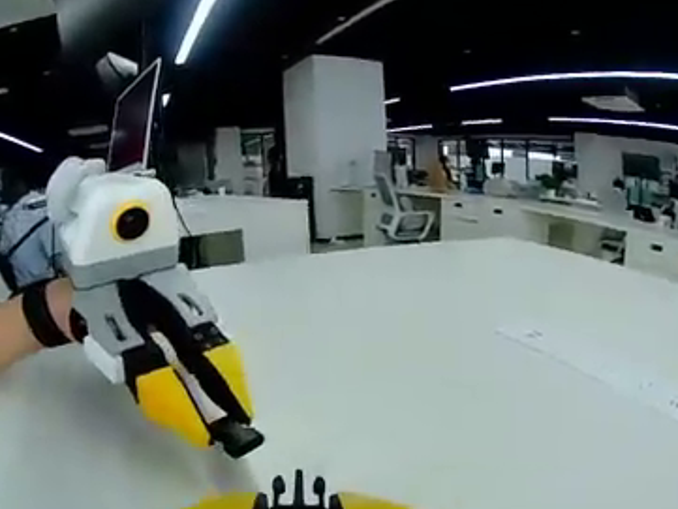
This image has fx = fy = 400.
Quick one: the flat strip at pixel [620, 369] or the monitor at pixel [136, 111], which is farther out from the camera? the monitor
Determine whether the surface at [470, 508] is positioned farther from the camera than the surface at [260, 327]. no
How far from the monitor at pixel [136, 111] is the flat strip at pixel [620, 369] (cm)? about 94.0 cm
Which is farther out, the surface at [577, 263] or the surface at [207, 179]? the surface at [207, 179]
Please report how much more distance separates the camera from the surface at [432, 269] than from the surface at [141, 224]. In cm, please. about 41.4 cm
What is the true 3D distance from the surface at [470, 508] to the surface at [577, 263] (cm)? about 73.3 cm
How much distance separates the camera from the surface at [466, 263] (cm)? about 68.1 cm
